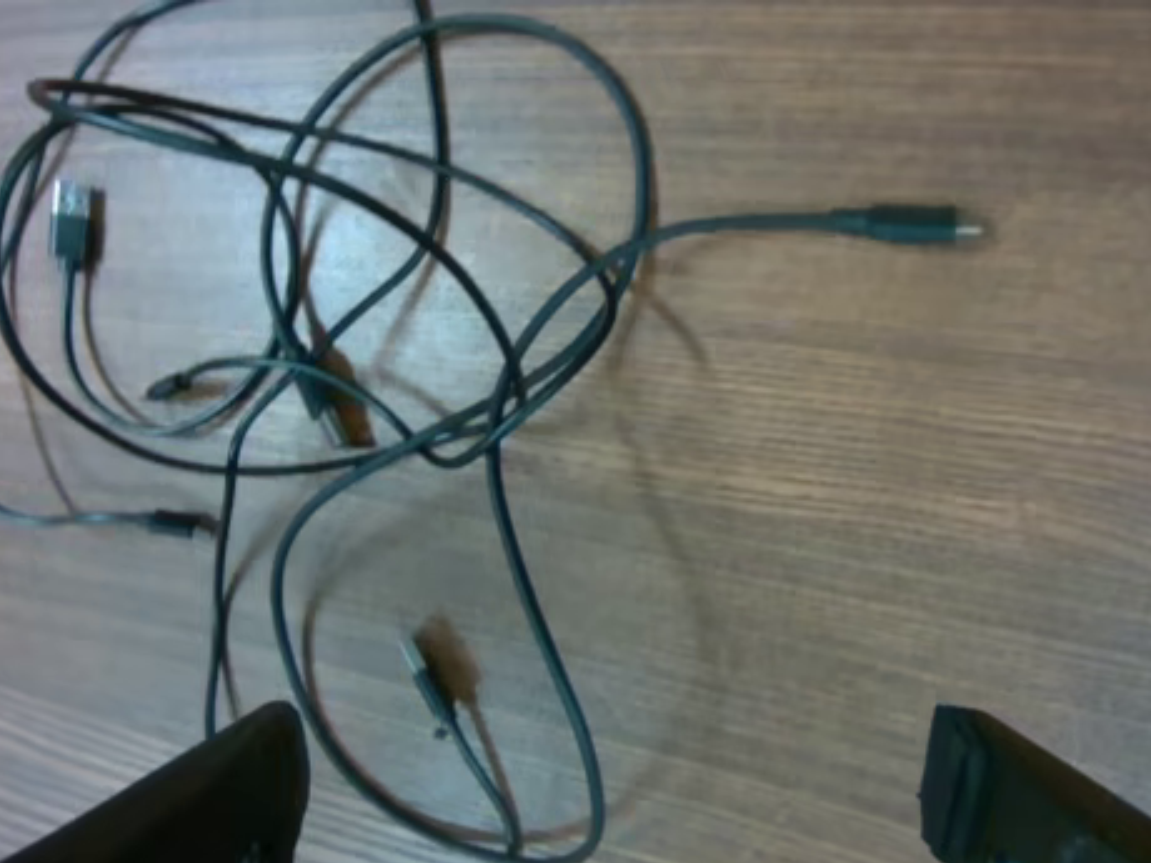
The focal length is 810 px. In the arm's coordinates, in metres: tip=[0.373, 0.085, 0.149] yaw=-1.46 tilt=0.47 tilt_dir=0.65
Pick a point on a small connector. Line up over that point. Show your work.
Small connector: at (71, 196)
Going straight down, the gripper lands at: (759, 547)
Offset right in the image: about -0.272 m
Offset up in the image: about 0.125 m
Image right, in the arm's axes = (cos(yaw), sin(yaw)) = (cos(-1.46), sin(-1.46)) = (0.111, -0.994)
Image up, in the arm's axes = (-sin(yaw), cos(yaw)) = (0.994, 0.111)
Move = offset right * image right + offset up * image up = -0.272 * (0.111, -0.994) + 0.125 * (0.994, 0.111) = (0.094, 0.284) m
New position = tip + move = (0.373, 0.085) + (0.094, 0.284) = (0.467, 0.369) m
Distance to move = sqrt(0.094^2 + 0.284^2) = 0.299 m
Lined up already (within 0.02 m)? 0.299 >= 0.02, so no
